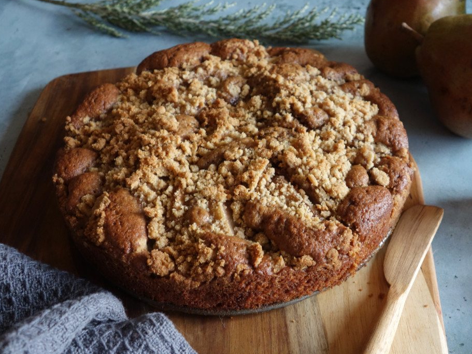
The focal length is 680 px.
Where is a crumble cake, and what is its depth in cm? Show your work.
Pixel: (232, 176)
Opposite edges: (56, 190), (409, 161)
Size in pixels = √((409 − 56)² + (190 − 161)²) = 354 px
Real size ≈ 21.4 cm
Depth = focal length × real size / size in pixels = 680 × 21.4 / 354 = 41.1 cm
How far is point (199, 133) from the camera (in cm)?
42.8
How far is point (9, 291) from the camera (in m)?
0.378
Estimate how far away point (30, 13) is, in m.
0.609
